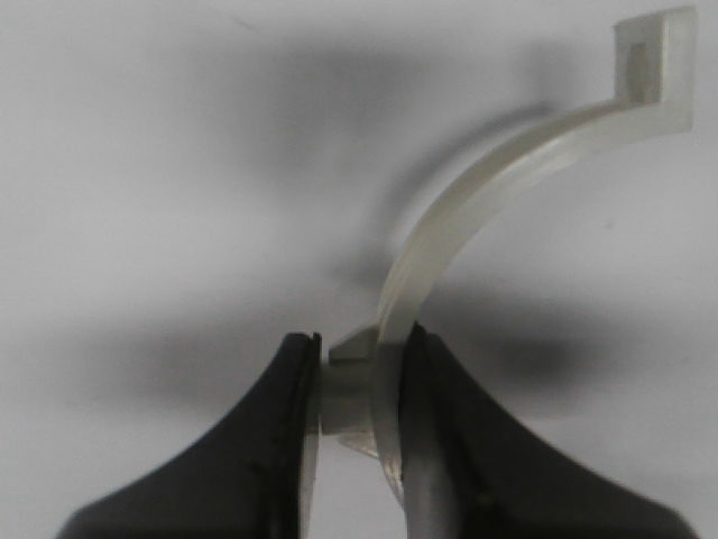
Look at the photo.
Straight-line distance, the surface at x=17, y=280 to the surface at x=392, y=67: 4.6 inches.
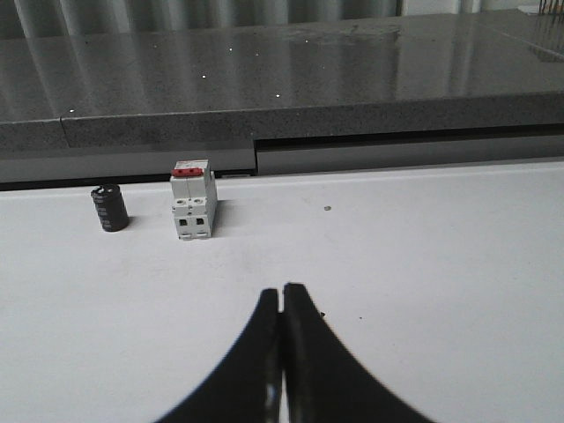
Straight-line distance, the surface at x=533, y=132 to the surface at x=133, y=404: 22.4 inches.
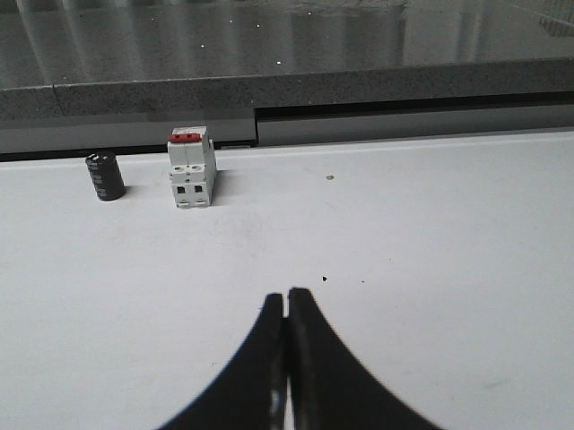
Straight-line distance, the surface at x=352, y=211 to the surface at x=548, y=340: 7.7 inches.
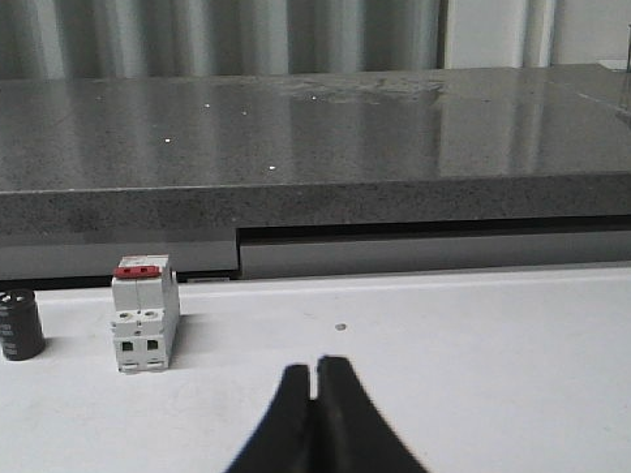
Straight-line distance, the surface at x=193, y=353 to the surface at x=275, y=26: 28.0 inches.
